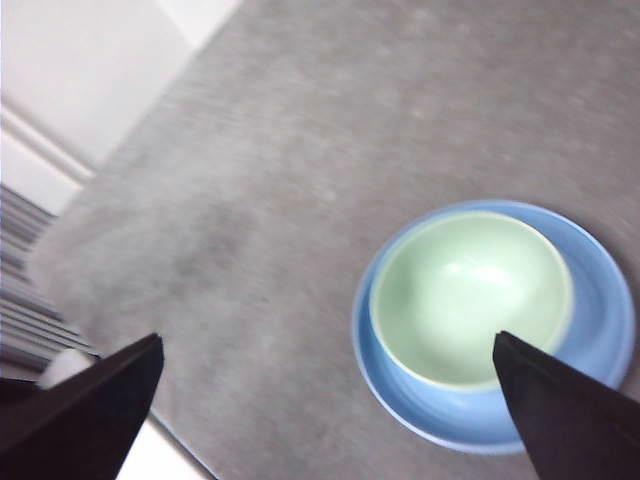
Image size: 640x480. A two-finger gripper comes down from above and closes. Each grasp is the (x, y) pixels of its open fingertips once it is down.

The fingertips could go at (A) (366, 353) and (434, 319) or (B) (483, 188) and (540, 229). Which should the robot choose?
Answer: A

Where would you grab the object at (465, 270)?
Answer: [[364, 355], [437, 318]]

